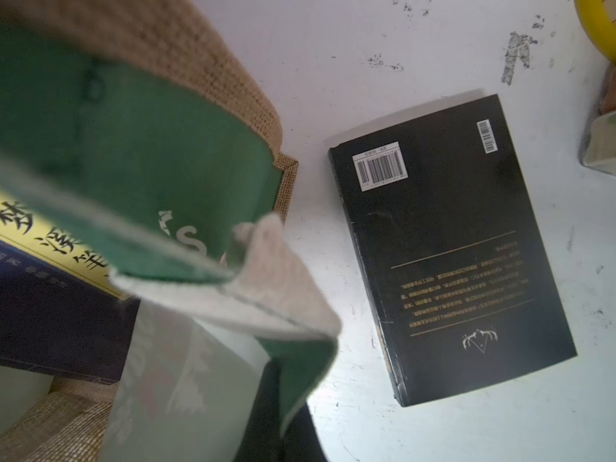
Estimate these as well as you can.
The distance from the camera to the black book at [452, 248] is 21 centimetres.
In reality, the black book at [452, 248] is 15 centimetres wide.
